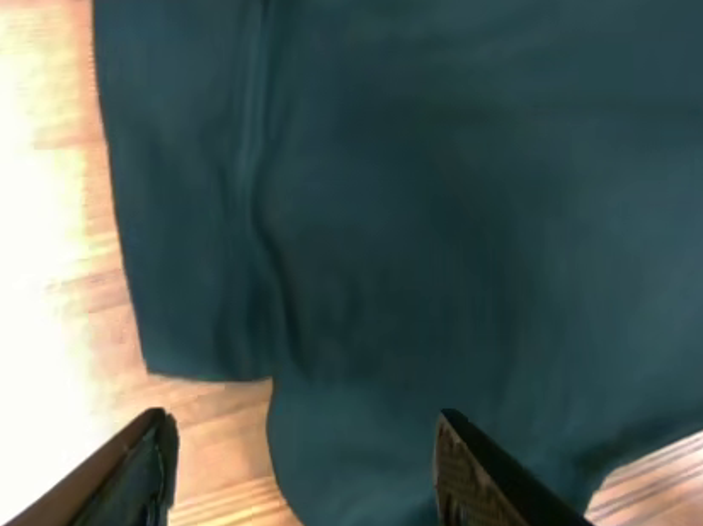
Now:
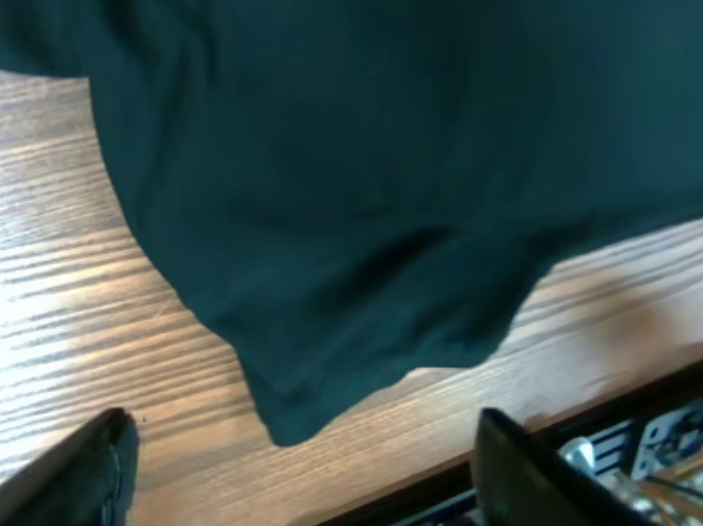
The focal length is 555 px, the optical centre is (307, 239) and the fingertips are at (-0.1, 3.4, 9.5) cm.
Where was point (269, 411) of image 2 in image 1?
out of view
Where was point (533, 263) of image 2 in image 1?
[587, 476]
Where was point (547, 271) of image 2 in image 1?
[600, 483]
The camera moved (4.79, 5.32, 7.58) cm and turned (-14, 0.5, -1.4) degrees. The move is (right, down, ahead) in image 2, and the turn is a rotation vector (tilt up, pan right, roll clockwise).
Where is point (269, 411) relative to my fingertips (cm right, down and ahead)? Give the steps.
Same point in image 1: out of view, so can't triangulate
Estimated depth: about 26.8 cm
Right of the camera = (x - centre x) * depth / focal length = (269 - 307) * 26.8 / 555 = -1.8 cm
Down from the camera = (y - centre y) * depth / focal length = (411 - 239) * 26.8 / 555 = 8.3 cm
Offset = (right, down, depth) - fingertips = (-1.8, 8.3, 26.8) - (-0.1, 3.4, 9.5) = (-1.7, 4.9, 17.3) cm
Would closing now pinch that exact spot? no
